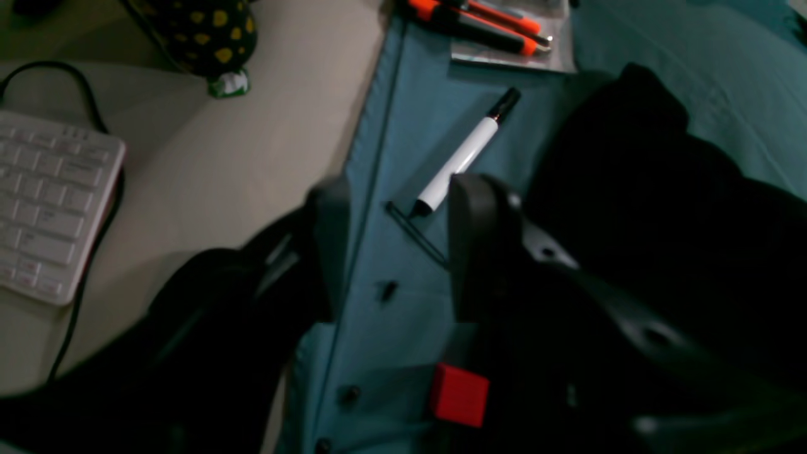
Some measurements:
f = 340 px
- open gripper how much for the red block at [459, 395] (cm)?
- 3.6cm
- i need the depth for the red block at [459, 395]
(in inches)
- 8.7in
